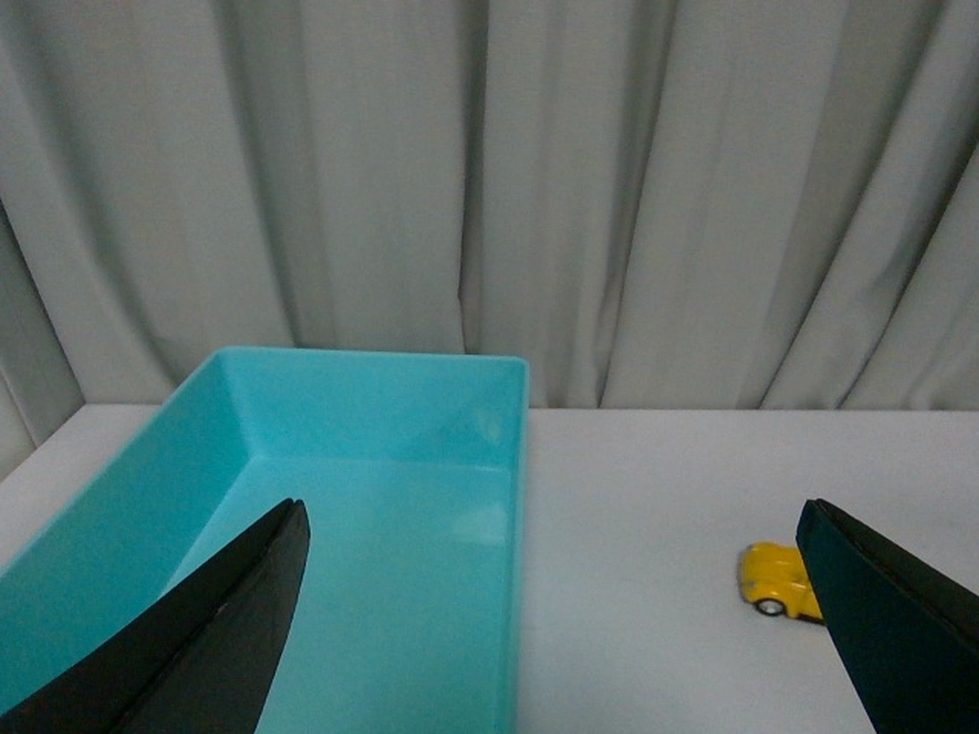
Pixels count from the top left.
From the fingertips, the distance to the teal plastic bin near 520,459 comes to 26.3 cm.
